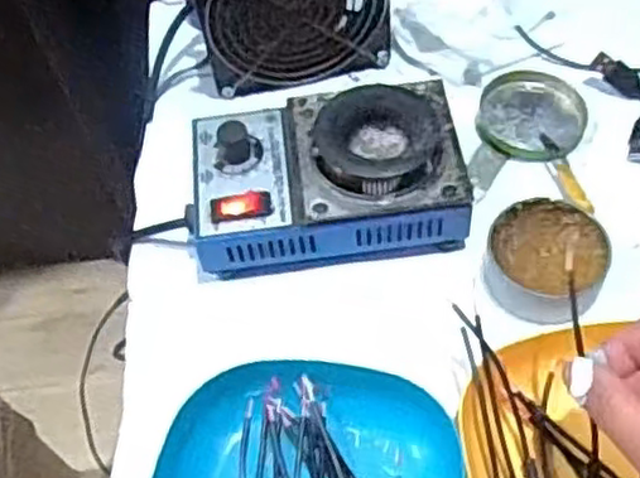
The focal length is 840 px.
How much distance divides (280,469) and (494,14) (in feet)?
1.129

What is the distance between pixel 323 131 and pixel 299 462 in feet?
0.569

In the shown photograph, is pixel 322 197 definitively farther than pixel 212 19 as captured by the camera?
No

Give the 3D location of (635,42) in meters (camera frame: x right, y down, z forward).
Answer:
(0.210, -0.131, 0.550)

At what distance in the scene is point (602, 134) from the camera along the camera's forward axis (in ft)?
1.701

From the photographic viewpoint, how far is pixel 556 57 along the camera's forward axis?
552 mm

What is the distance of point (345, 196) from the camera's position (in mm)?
453

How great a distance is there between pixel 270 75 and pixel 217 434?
245 millimetres

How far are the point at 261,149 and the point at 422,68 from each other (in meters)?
0.146

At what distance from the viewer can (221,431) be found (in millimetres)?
409

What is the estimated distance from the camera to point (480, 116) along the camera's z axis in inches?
20.65

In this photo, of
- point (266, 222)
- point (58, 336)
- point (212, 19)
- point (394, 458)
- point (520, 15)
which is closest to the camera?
point (394, 458)

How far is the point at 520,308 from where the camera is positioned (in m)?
0.438

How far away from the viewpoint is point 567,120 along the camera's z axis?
0.517 m

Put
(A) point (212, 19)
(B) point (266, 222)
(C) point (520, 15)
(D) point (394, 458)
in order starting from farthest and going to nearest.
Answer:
(C) point (520, 15) > (A) point (212, 19) > (B) point (266, 222) > (D) point (394, 458)

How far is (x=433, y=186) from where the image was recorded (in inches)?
17.70

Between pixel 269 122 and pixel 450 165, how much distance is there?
0.359ft

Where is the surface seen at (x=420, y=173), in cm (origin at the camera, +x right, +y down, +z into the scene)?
(5.5, -3.6, 45.5)

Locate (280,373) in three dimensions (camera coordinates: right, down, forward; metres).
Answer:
(-0.020, 0.067, 0.423)

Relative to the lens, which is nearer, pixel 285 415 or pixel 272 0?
pixel 285 415

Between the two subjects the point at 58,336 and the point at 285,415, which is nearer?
the point at 285,415

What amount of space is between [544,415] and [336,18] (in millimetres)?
275

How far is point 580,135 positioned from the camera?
20.12 inches
